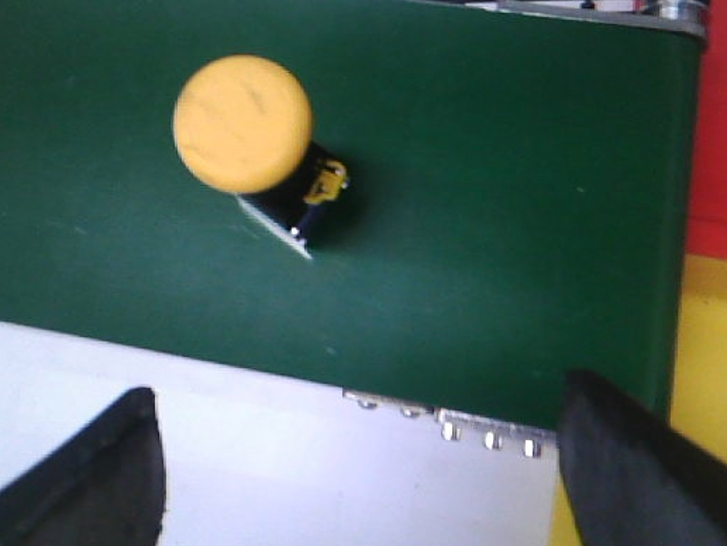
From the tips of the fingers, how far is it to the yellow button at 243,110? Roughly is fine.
9 cm

